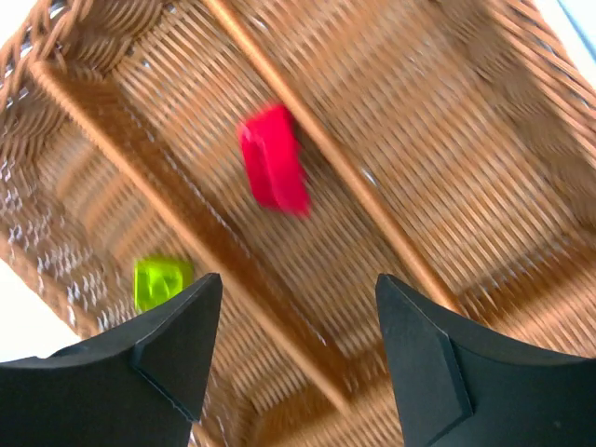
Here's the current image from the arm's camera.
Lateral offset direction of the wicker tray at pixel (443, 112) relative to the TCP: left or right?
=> Right
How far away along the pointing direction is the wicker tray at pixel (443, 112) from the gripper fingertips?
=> 10.7 cm
